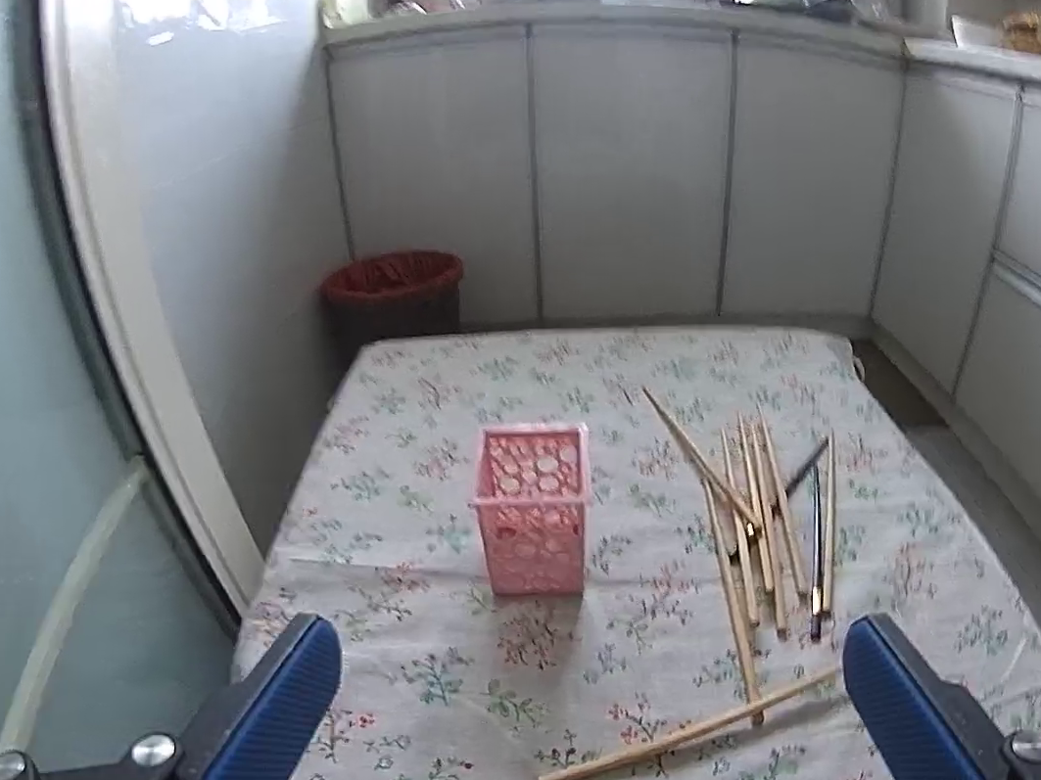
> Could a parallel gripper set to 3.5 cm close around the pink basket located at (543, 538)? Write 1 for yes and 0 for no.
0
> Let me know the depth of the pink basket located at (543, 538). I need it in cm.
Roughly 39 cm from the viewpoint.
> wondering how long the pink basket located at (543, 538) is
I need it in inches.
5 in, roughly.
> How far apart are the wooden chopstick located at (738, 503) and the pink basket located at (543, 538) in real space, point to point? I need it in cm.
Somewhere around 18 cm.
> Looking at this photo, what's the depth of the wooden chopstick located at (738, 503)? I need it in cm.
That's 48 cm.
